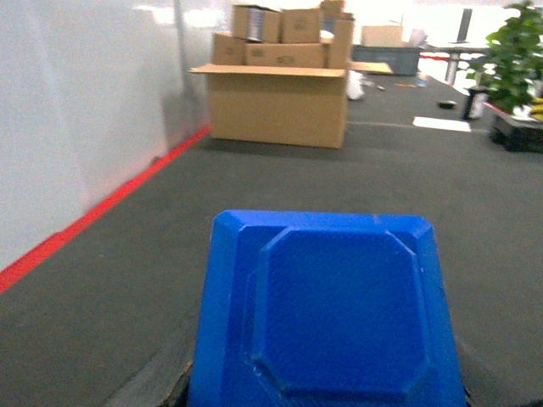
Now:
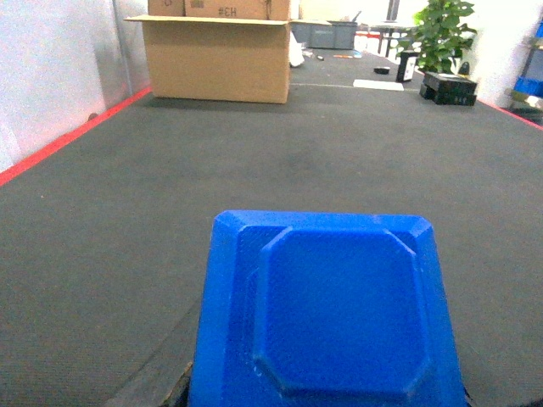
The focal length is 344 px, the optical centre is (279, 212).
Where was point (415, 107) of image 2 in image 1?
[481, 154]
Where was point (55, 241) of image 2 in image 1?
[106, 309]
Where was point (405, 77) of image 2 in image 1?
[473, 115]
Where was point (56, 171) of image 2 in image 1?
[117, 224]
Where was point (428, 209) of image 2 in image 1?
[485, 299]
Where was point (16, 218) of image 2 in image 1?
[77, 278]
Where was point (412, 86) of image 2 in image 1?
[480, 125]
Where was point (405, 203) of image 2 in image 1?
[460, 287]
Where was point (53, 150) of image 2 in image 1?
[117, 198]
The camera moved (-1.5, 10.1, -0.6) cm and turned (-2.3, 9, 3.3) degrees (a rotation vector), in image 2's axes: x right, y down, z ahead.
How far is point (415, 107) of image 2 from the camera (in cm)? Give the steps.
In image 1: (481, 154)
Lens distortion: small
Without the rotation = (481, 154) rotated by (2.3, -9, -3.3) degrees = (412, 135)
Disparity in y = 135 − 107 = 28 px
Pixels from centre = 135 − 212 = -77 px
Depth = (focal length × move down − pixels from centre × move ahead) / disparity = (344 × 10.1 − (-77) × (-0.6)) / 28 = (3474.4 − 46.2) / 28 = 3428.2 / 28 = 122.4 cm
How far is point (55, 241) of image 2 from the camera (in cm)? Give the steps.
In image 1: (106, 309)
Lens distortion: small
Without the rotation = (106, 309) rotated by (2.3, -9, -3.3) degrees = (41, 315)
Disparity in y = 315 − 241 = 74 px
Pixels from centre = 315 − 212 = 103 px
Depth = (focal length × move down − pixels from centre × move ahead) / disparity = (344 × 10.1 − 103 × (-0.6)) / 74 = (3474.4 − (-61.8)) / 74 = 3536.2 / 74 = 47.8 cm
